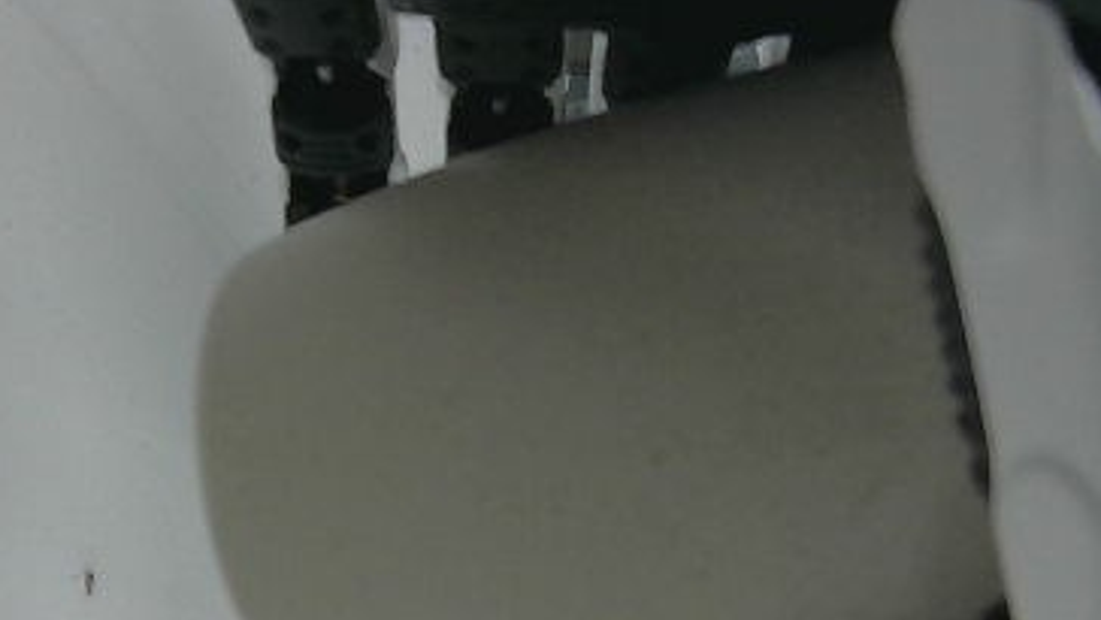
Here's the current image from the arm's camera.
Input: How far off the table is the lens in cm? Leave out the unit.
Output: 17.9
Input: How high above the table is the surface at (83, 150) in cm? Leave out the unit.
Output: 0.0
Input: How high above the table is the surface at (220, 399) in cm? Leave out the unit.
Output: 12.6
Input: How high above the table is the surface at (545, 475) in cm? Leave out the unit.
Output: 15.9
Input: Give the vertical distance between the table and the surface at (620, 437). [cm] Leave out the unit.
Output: 16.6
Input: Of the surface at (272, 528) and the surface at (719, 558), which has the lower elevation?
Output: surface at (272, 528)
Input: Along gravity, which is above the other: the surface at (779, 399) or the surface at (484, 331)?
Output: surface at (779, 399)
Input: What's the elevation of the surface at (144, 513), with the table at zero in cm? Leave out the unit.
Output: 0.0
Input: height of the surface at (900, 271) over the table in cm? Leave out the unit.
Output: 18.8
